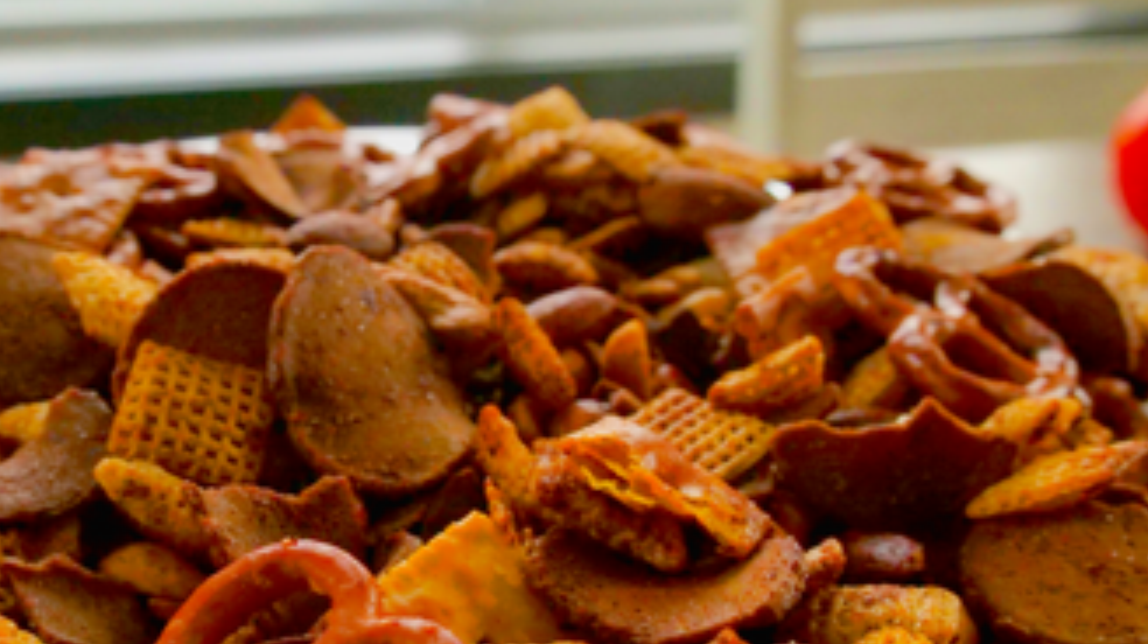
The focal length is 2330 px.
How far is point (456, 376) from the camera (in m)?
0.36
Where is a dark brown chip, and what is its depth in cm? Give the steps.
Location: (663, 596)
Opposite edges: (533, 586), (799, 596)
Span in pixels = sqrt((799 - 533)^2 + (596 - 586)^2) = 266 px
Real span ≈ 3.6 cm
Depth = focal length * real span / span in pixels = 2330 * 3.6 / 266 = 31.5 cm
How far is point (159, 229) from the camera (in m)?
0.41
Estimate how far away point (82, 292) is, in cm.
36.6
